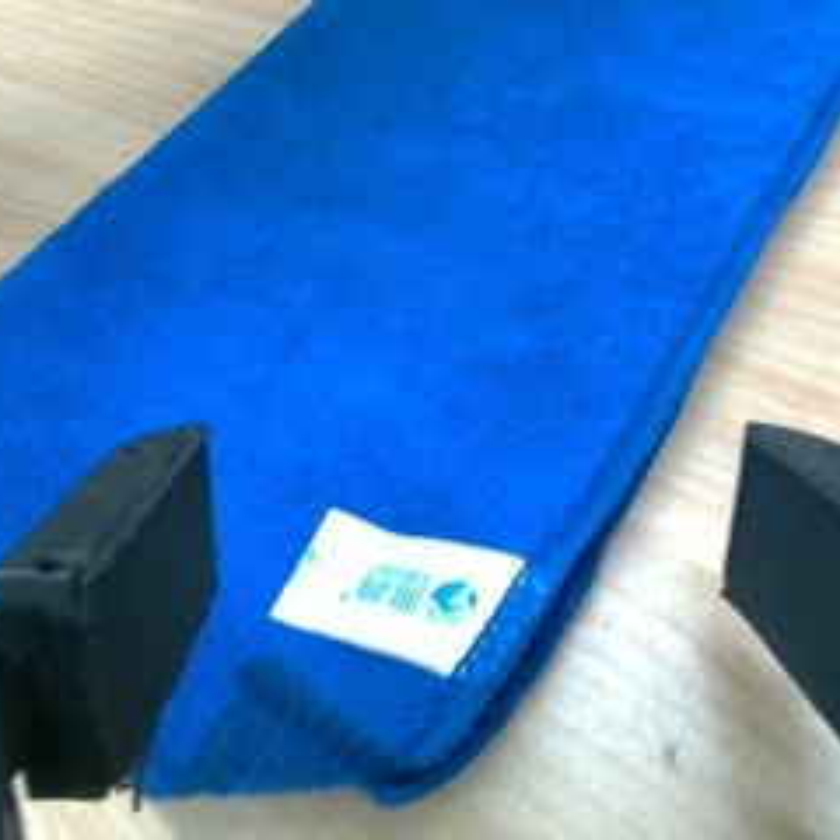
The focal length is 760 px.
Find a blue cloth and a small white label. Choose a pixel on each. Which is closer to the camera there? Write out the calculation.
Blue cloth: pixel (400, 274), depth ≈ 16.4 cm
Small white label: pixel (397, 593), depth ≈ 12.5 cm
Comparison: 12.5 < 16.4
Closer: small white label
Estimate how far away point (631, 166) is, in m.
0.17
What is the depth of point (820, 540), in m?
0.08
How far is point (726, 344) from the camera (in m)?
0.14
